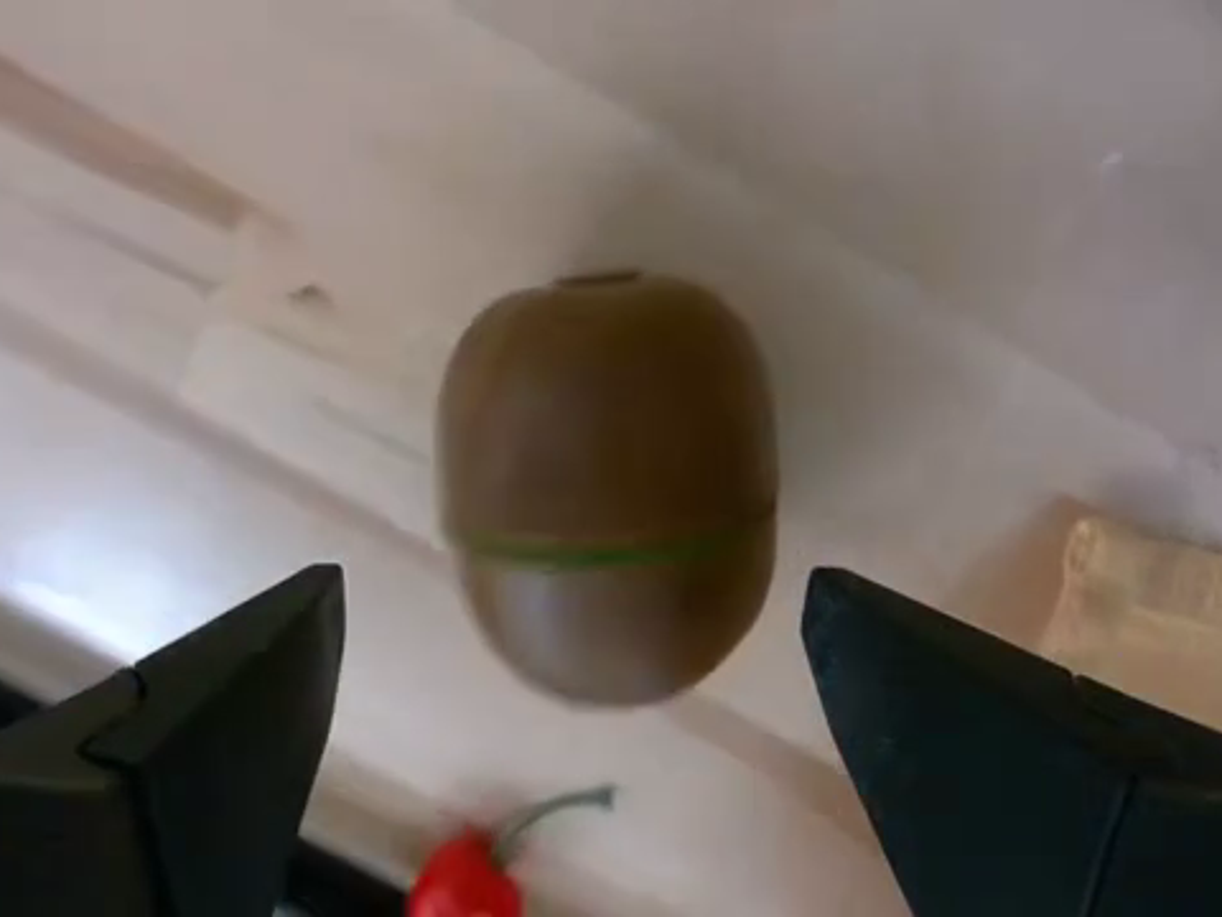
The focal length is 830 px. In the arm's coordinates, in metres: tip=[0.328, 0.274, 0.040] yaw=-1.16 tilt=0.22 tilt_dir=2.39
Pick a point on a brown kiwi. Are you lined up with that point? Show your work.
Brown kiwi: pixel (604, 403)
Going straight down, the gripper lands at: (594, 609)
Offset right in the image ~ -0.001 m
Offset up in the image ~ 0.026 m
Image right, in the arm's axes = (cos(yaw), sin(yaw)) = (cos(-1.16), sin(-1.16)) = (0.399, -0.917)
Image up, in the arm's axes = (-sin(yaw), cos(yaw)) = (0.917, 0.399)
Move = offset right * image right + offset up * image up = -0.001 * (0.399, -0.917) + 0.026 * (0.917, 0.399) = (0.023, 0.011) m
New position = tip + move = (0.328, 0.274) + (0.023, 0.011) = (0.351, 0.285) m
Length of the move = sqrt(0.023**2 + 0.011**2) = 0.025 m
Lined up (within 0.02 m)? 0.025 >= 0.02, so no
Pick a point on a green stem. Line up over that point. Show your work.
Green stem: pixel (589, 798)
Going straight down, the gripper lands at: (594, 609)
Offset right in the image ~ -0.004 m
Offset up in the image ~ -0.080 m
Image right, in the arm's axes = (cos(yaw), sin(yaw)) = (cos(-1.16), sin(-1.16)) = (0.399, -0.917)
Image up, in the arm's axes = (-sin(yaw), cos(yaw)) = (0.917, 0.399)
Move = offset right * image right + offset up * image up = -0.004 * (0.399, -0.917) + (-0.080) * (0.917, 0.399) = (-0.075, -0.028) m
New position = tip + move = (0.328, 0.274) + (-0.075, -0.028) = (0.253, 0.246) m
Length of the move = sqrt((-0.075)**2 + (-0.028)**2) = 0.080 m
Already lined up (within 0.02 m)? 0.080 >= 0.02, so no
